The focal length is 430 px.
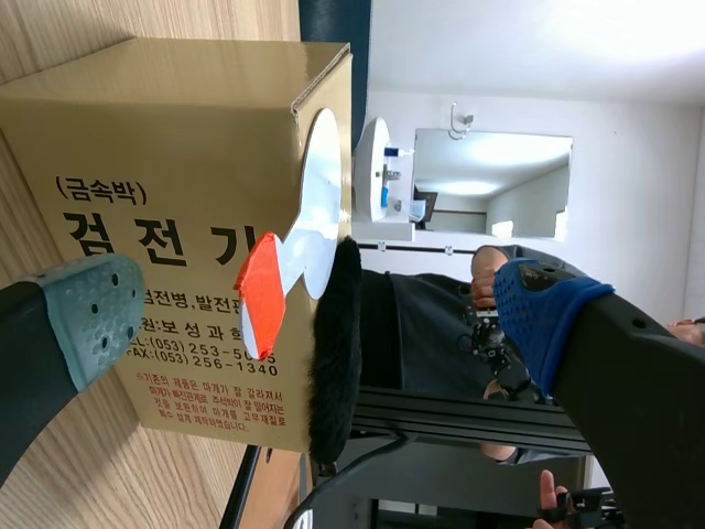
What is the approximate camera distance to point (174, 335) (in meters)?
0.19

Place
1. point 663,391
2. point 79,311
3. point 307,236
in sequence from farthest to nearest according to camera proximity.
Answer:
point 307,236 → point 79,311 → point 663,391

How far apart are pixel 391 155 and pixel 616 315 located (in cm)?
269.9

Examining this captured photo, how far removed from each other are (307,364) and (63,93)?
0.13m

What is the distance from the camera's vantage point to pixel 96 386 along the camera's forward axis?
0.21 metres

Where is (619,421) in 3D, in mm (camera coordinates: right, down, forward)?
(45, 28, 74)

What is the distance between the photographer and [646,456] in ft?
0.22

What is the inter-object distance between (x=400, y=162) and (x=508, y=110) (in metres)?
0.73

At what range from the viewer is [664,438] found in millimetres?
65

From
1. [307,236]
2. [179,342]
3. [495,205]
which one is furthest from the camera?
[495,205]

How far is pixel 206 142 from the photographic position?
134mm

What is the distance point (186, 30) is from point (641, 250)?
2.91 meters

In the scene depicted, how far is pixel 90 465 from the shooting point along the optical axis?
0.689 ft

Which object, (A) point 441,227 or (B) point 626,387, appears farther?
(A) point 441,227

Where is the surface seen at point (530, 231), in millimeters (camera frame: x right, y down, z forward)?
(1168, -202, 2933)

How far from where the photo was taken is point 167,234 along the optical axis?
0.16 meters

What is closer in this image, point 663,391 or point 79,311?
point 663,391

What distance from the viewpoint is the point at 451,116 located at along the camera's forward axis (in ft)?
8.83

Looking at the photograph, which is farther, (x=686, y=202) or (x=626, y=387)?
(x=686, y=202)

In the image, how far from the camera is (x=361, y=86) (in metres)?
0.61

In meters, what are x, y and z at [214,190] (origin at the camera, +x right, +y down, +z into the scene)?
(-0.048, -0.024, 0.143)

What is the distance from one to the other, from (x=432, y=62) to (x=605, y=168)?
1.23 meters

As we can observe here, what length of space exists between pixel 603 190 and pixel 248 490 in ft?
8.97
